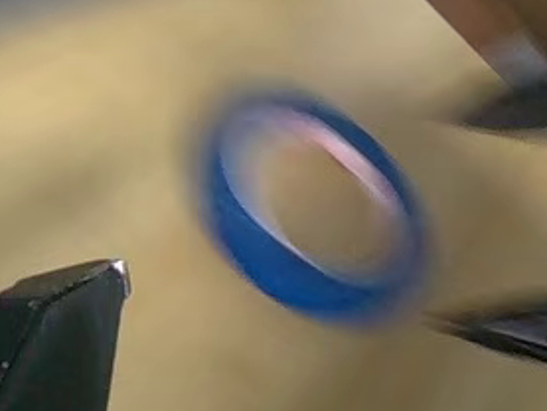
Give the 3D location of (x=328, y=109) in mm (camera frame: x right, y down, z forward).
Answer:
(29, -50, 405)

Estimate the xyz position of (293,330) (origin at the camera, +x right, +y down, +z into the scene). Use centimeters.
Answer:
(0.8, 5.1, 31.3)

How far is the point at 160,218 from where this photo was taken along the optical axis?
31.6cm

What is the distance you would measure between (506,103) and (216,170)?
0.14 metres

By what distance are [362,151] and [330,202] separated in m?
0.04

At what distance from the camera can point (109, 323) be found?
102 millimetres

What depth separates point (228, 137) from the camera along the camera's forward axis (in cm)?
36.3

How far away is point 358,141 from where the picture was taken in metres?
0.40

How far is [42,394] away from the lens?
76 millimetres

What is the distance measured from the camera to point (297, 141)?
38.5 centimetres

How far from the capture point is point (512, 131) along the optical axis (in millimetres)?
239

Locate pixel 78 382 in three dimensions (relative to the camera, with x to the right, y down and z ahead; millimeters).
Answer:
(-21, 20, 87)

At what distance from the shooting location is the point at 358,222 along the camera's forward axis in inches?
14.76

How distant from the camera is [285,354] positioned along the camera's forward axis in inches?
12.01
